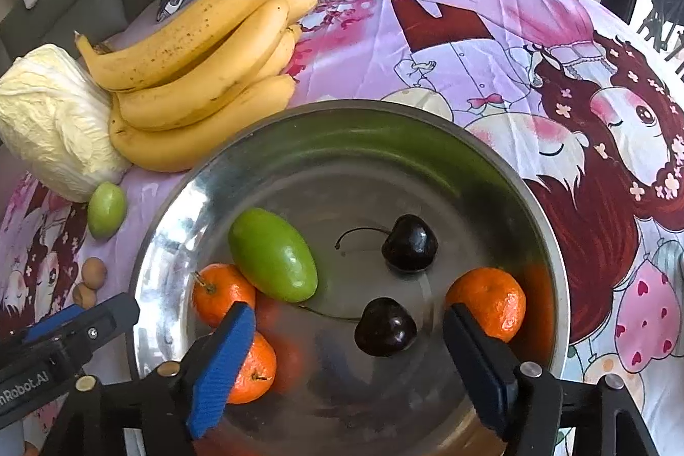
1. A mislabeled point sits on the dark cherry at (387, 330) although it was supposed to mark the green fruit at (270, 252). Is the mistake an offset to the right or left?
Options: left | right
right
2. If a pointer landed on the green fruit at (270, 252) when it was meant for the dark cherry at (387, 330), which direction would correct it, right or left?
Options: left | right
right
3. Suppose the image is rotated 180 degrees. Which of the dark cherry at (387, 330) or the green fruit at (270, 252) would end up nearer the top edge?
Options: the dark cherry | the green fruit
the dark cherry
4. Calling sorted(objects, key=lambda o: o.y) on pixel coordinates with y pointing down, which is first, the dark cherry at (387, 330) or the green fruit at (270, 252)?
Options: the green fruit | the dark cherry
the green fruit
